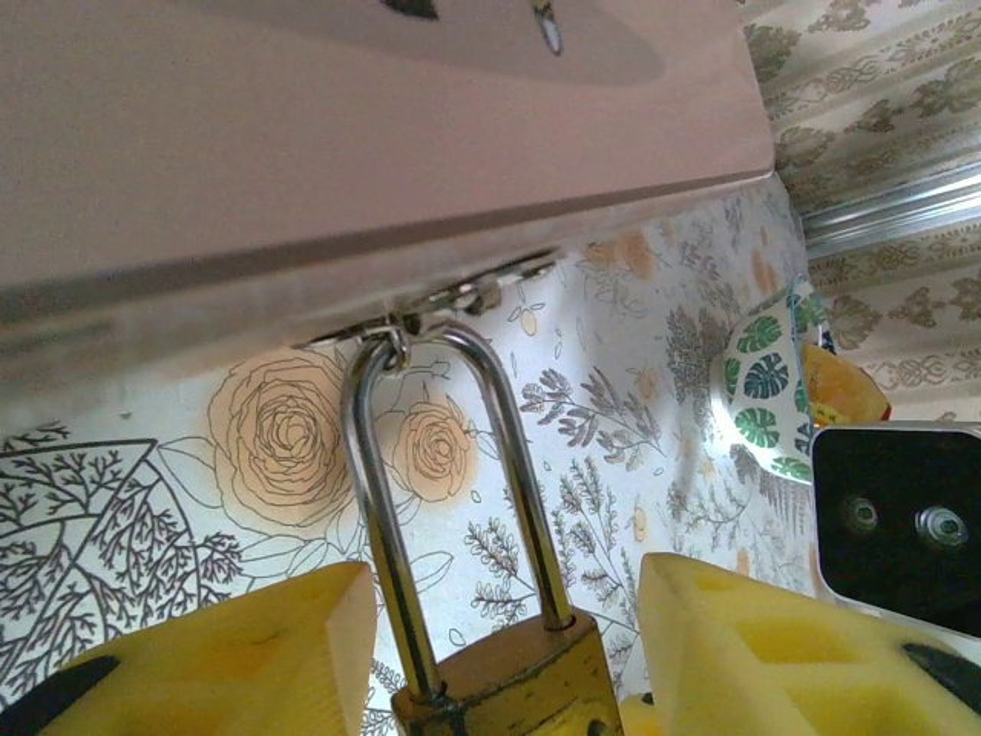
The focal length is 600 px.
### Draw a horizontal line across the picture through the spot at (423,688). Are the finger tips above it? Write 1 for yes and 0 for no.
1.

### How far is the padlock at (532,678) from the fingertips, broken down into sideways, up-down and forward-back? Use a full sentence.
For the tool tip to get to the padlock at (532,678), move it 0.4 centimeters right, 1.0 centimeters down and 0.8 centimeters back.

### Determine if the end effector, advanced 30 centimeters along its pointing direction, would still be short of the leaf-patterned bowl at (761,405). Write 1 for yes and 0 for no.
0

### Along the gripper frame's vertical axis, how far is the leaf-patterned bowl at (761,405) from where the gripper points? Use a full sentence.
In the gripper's frame, the vertical correction needed to align with the leaf-patterned bowl at (761,405) is 7.5 centimeters down.

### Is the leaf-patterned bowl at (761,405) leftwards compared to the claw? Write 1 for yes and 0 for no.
0

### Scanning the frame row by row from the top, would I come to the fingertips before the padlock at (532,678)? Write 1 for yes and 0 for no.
1.

